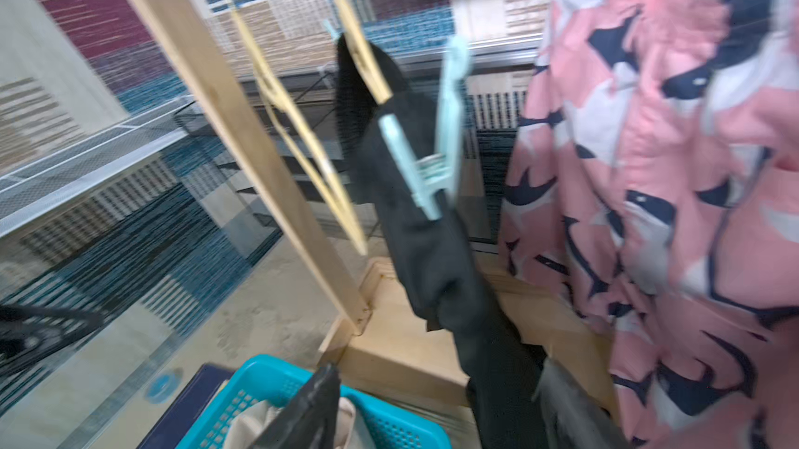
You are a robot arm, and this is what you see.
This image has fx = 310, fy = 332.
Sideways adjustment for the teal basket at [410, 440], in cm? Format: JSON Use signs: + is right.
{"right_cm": -3.9}
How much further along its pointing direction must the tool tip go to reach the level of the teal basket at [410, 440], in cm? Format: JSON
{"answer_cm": 16.0}
